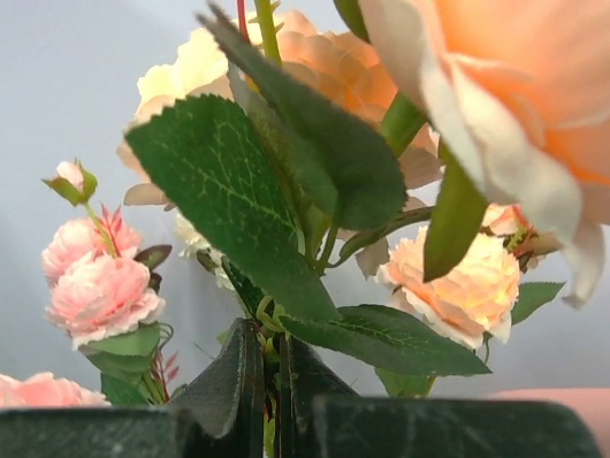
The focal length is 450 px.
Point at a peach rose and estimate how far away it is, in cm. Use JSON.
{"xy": [104, 296], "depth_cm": 27.9}
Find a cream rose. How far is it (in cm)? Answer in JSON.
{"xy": [531, 89], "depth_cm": 6.6}
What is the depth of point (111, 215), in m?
0.330
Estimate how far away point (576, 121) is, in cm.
6.5
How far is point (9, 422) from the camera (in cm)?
3.3
